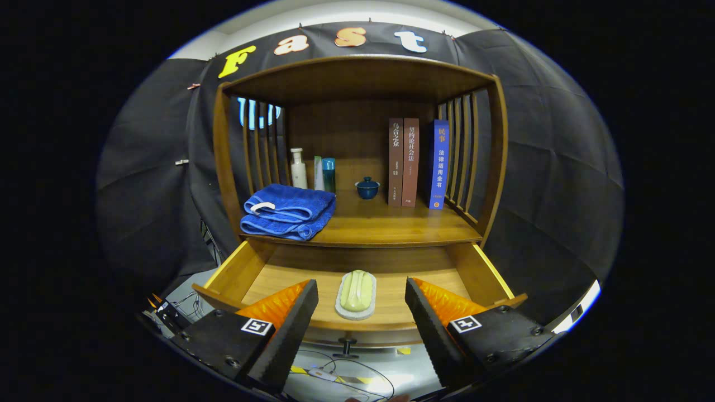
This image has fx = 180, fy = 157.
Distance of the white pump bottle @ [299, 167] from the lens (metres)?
The camera is 0.508 m from the white pump bottle @ [299, 167].
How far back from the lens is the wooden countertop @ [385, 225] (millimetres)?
Maybe 392 mm.
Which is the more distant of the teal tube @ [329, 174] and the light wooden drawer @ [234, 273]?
Farther: the teal tube
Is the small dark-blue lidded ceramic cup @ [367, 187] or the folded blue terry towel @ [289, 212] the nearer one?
The folded blue terry towel.
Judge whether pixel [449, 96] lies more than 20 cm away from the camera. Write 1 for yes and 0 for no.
1
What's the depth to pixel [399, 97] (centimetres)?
I'd estimate 47.2 cm.
